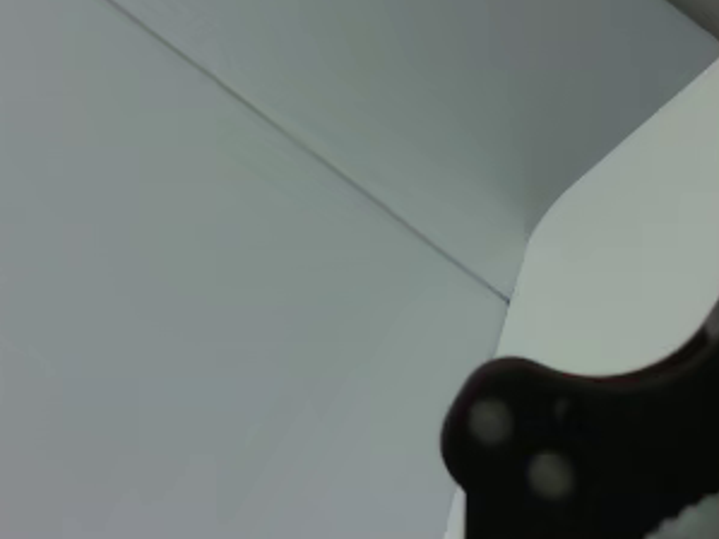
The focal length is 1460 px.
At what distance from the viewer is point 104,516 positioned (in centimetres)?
49.6

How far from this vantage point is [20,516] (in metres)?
0.480

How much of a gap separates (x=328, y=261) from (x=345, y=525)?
0.112m

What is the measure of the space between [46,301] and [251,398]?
0.086 m

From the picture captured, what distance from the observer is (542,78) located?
729 millimetres

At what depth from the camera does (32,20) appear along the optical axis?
573mm

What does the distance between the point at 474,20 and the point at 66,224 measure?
0.267 m

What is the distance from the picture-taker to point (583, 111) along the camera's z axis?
0.734m

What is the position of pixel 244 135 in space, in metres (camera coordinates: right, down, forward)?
(-0.048, -0.056, 0.608)

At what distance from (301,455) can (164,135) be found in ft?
0.458

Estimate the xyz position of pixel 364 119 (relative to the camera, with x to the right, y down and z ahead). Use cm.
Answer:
(0.2, -6.7, 65.2)

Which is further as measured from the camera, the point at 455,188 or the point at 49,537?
the point at 455,188

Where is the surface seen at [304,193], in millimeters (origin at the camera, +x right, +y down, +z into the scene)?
(-23, -32, 612)

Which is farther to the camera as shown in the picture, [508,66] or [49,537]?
[508,66]

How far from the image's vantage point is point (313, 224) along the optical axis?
1.993ft

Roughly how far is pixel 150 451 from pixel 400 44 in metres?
0.257

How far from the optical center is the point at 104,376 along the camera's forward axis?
1.707ft

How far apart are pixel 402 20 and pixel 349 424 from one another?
0.217m

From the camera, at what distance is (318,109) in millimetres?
638

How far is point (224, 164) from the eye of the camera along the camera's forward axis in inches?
23.41
